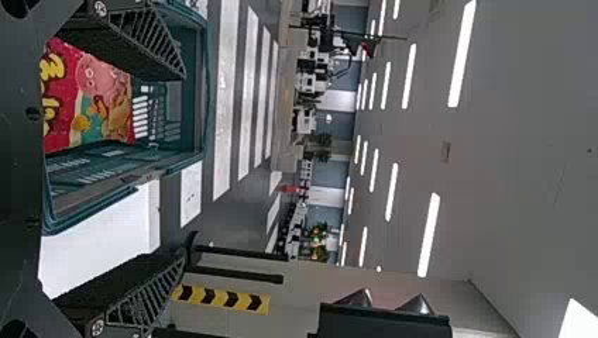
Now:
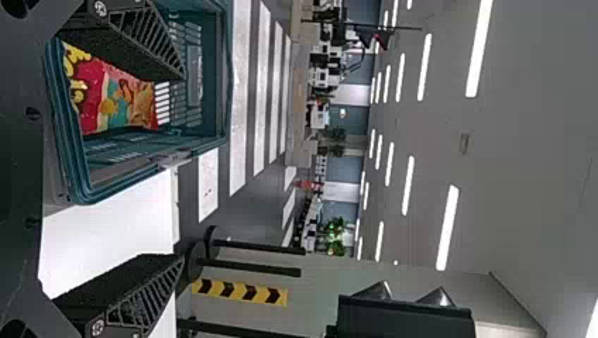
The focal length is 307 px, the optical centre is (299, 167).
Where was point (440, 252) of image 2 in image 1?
[422, 259]
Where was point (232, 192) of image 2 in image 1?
[215, 197]
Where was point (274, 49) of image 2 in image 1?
[261, 55]
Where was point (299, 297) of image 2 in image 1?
[281, 305]
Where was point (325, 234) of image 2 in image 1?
[309, 239]
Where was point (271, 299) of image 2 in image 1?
[253, 306]
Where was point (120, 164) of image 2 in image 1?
[91, 185]
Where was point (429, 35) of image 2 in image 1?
[414, 45]
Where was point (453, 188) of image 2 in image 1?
[435, 195]
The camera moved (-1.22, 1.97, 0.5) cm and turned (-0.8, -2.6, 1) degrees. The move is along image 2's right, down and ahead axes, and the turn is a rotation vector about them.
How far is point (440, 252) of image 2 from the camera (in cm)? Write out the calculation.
Match in image 1: (422, 259)
Lens distortion: small
Corrected for the turn = (422, 259) rotated by (0.8, 2.6, -1) degrees = (440, 254)
Shift in y = 254 - 252 = 2 px, too small to triangulate
Estimated depth ≈ 419.9 cm
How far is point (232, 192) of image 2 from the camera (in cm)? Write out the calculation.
Match in image 1: (215, 197)
Lens distortion: small
Corrected for the turn = (215, 197) rotated by (0.8, 2.6, -1) degrees = (230, 194)
Shift in x = 230 - 232 = -2 px, too small to triangulate
Estimated depth ≈ 331.2 cm
